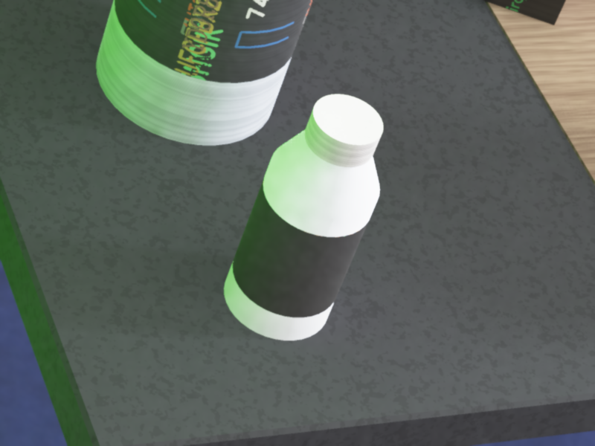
For this image, determine the depth of the surface at (112,13). Answer in centimetres. Reply in plain English.
106.8 centimeters or so.
For this image, determine the depth of the bottle at (307,222). Answer in centimetres. Reply in plain English.
95.0 centimeters or so.
For this image, determine the depth of the surface at (471,331). Answer in centimetres. Reply in plain English.
103.5 centimeters or so.
